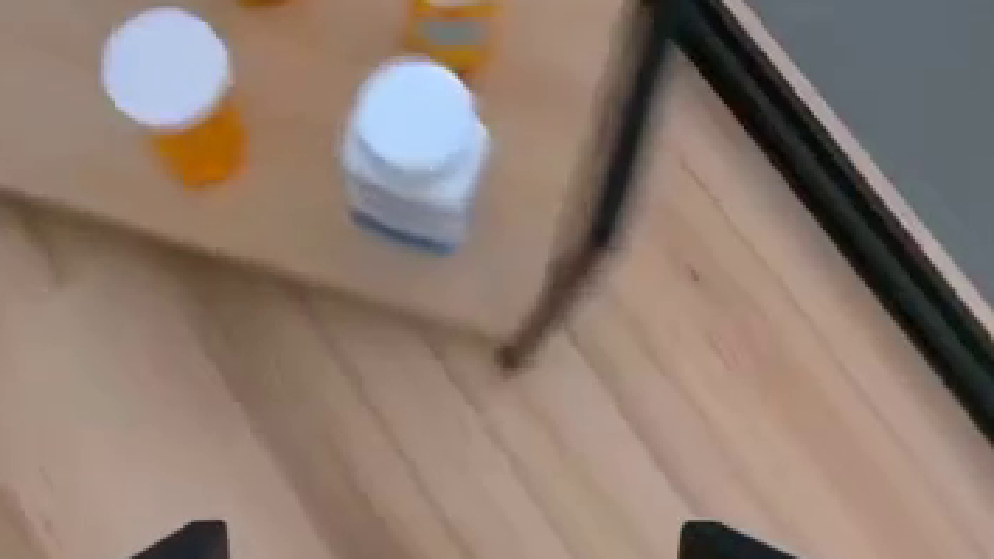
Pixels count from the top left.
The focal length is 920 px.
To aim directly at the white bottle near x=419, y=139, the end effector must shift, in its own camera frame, up.
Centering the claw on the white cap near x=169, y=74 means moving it 85 mm left and 49 mm up.
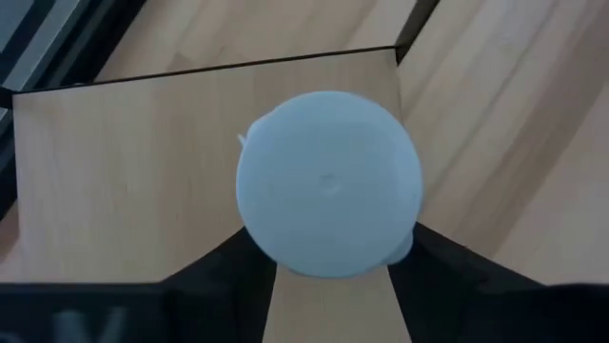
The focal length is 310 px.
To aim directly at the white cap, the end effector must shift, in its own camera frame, up.
